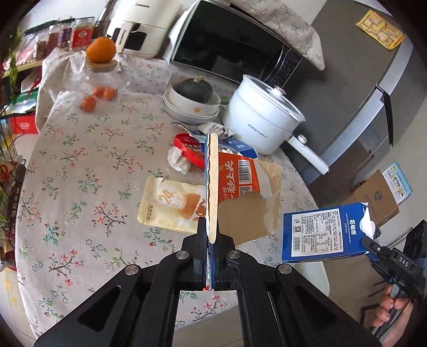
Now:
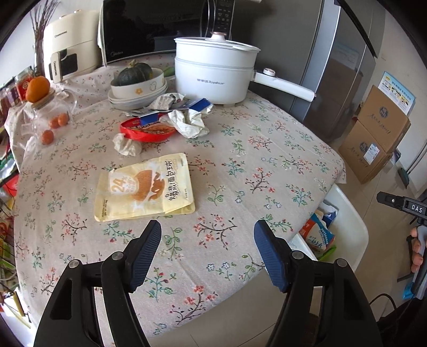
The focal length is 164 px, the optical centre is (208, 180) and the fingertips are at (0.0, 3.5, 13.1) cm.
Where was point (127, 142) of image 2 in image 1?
[181, 160]
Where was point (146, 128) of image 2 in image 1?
[196, 150]
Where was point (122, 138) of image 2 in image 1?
[180, 154]
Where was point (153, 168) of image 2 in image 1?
[202, 194]
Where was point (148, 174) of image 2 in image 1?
[197, 198]
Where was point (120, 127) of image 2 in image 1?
[174, 138]
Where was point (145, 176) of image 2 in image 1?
[194, 199]
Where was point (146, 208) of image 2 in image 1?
[191, 226]
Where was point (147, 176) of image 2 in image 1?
[195, 200]
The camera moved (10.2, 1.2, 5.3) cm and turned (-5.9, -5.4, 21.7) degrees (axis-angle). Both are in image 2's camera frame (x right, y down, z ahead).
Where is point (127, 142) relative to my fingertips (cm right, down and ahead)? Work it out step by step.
In image 1: (181, 160)
Lens distortion: too large to triangulate
Depth ≈ 25.2 cm
Right of the camera ≈ -14.0 cm
Down from the camera ≈ -6.4 cm
Offset = (right, down, depth) − fingertips = (-14.0, -6.4, 25.2) − (0.0, 3.5, 13.1) = (-14.0, -9.9, 12.1) cm
Between the fingers? no
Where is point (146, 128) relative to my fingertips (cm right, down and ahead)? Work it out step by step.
In image 1: (196, 150)
Lens distortion: too large to triangulate
Depth ≈ 29.8 cm
Right of the camera ≈ -12.4 cm
Down from the camera ≈ -10.3 cm
Offset = (right, down, depth) − fingertips = (-12.4, -10.3, 29.8) − (0.0, 3.5, 13.1) = (-12.4, -13.8, 16.7) cm
Between the fingers? no
